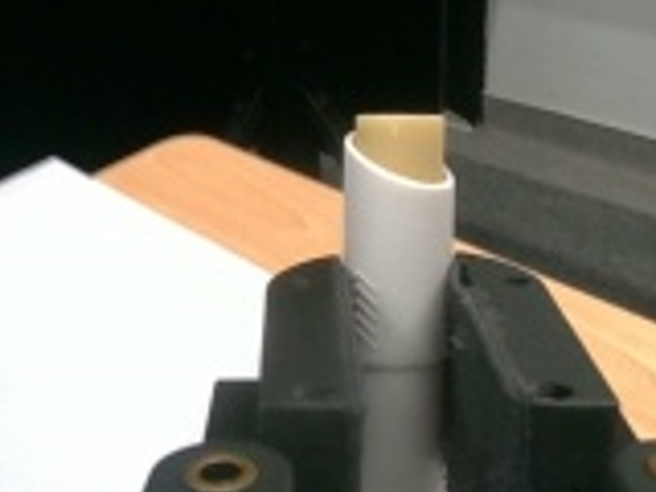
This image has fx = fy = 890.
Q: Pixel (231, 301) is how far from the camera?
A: Close to 40.2 centimetres.
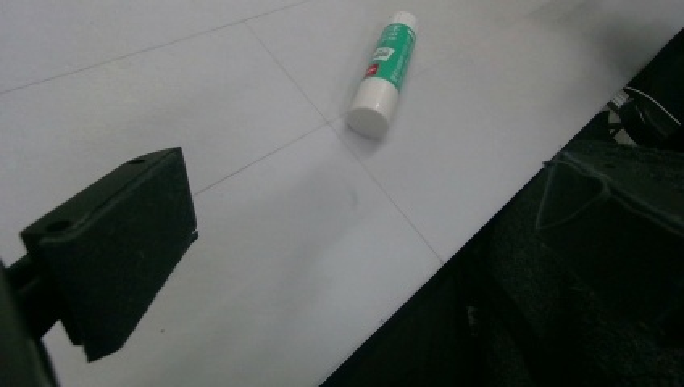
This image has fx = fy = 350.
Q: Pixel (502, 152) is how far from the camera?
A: Close to 24.7 centimetres.
